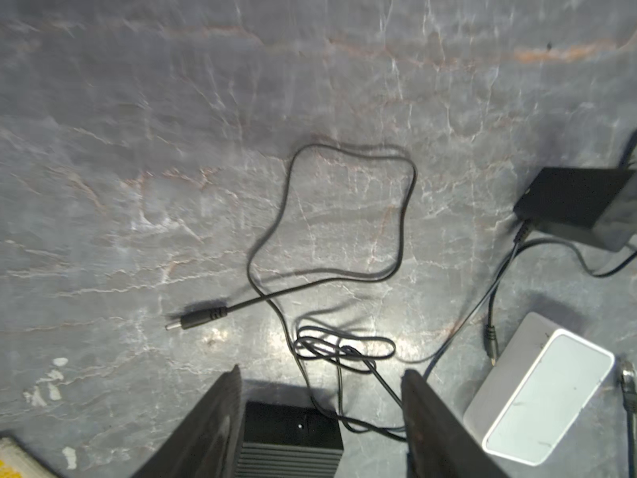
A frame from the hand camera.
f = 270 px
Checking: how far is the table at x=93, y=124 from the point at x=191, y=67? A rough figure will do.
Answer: 55 millimeters
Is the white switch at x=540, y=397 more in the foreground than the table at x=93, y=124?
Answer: Nope
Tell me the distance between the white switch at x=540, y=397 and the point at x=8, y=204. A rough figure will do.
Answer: 350 millimeters
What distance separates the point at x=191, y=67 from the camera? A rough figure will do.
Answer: 132 millimeters
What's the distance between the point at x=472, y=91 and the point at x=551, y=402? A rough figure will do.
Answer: 217 millimeters
